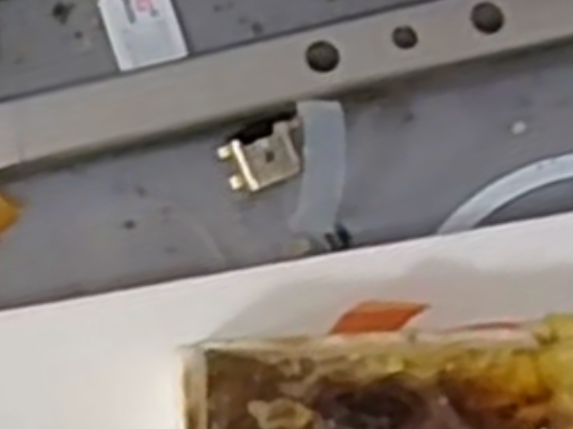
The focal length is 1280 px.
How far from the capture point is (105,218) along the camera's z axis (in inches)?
6.10

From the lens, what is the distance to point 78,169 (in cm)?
15.6

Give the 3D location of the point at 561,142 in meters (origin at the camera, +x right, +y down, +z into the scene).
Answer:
(0.034, -0.009, 0.168)

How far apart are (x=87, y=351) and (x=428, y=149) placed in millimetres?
51

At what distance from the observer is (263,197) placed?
0.159 m

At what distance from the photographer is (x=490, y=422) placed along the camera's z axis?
0.453 ft

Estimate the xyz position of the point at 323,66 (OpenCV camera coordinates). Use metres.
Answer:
(0.004, -0.018, 0.154)

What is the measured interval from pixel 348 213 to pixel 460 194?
0.014 metres

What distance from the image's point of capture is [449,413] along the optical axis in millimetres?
138

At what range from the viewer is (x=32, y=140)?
0.149 meters

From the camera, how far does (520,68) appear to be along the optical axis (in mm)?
169

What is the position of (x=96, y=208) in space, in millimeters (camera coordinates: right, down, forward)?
(-23, -1, 155)

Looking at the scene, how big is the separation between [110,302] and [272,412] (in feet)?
0.078

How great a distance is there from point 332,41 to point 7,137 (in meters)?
0.041

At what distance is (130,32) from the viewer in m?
0.162

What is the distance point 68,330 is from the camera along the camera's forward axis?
0.471 ft

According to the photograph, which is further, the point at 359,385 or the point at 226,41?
the point at 226,41

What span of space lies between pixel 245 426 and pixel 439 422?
20 millimetres

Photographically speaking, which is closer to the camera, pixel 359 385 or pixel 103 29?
pixel 359 385
